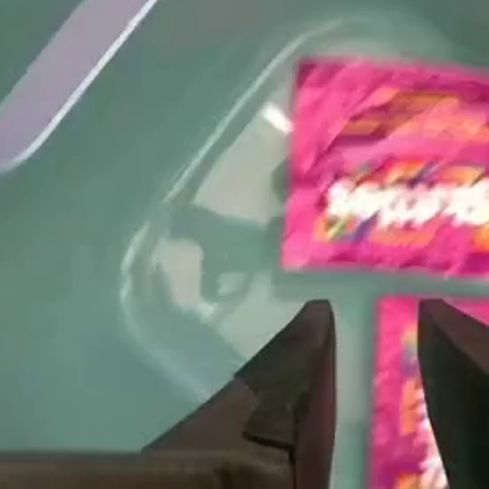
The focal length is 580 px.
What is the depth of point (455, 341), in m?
0.084
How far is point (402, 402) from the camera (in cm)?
21.4
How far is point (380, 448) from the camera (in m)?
0.215
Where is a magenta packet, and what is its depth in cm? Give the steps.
Pixel: (411, 176)
Endpoints: (407, 270), (417, 66)
Size in the image = sqrt((417 - 407)^2 + (270 - 66)^2) = 204 px
Real size ≈ 7.2 cm
Distance from the camera = focal length * real size / size in the image = 580 * 7.2 / 204 = 20.5 cm
